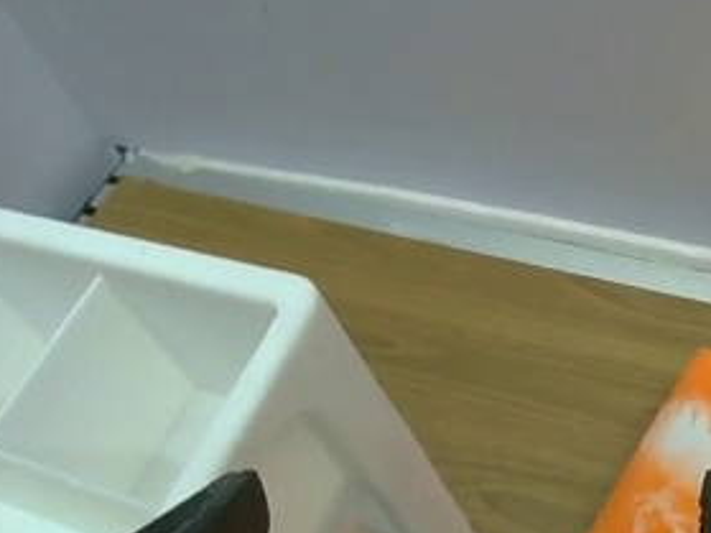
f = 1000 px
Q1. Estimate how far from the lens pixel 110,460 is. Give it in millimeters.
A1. 277 millimeters.

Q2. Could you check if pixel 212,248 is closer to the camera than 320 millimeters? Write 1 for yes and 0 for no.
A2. 0

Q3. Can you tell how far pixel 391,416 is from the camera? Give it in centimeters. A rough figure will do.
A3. 27 centimeters.

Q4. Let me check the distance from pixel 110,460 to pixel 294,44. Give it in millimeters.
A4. 354 millimeters.

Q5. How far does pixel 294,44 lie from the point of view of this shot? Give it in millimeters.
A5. 583 millimeters.

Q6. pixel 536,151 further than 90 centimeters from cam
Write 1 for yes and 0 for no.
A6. 0

